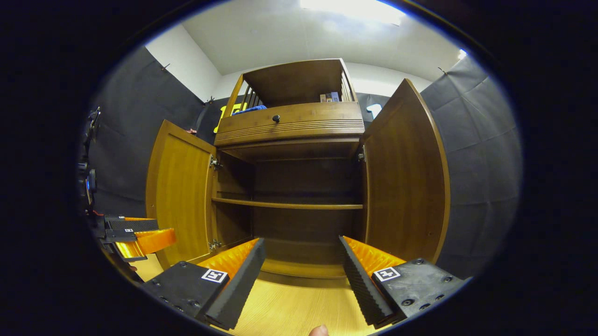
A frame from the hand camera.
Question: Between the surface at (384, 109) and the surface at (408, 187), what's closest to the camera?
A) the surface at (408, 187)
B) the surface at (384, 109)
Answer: A

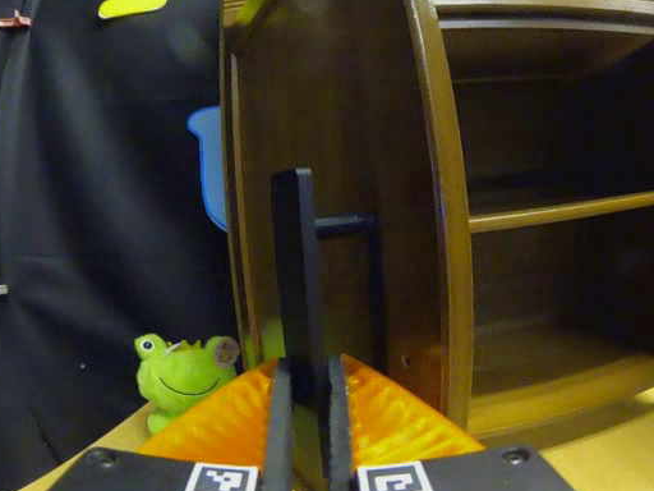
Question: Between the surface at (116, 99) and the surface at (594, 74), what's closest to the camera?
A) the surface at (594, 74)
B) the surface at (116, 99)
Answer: A

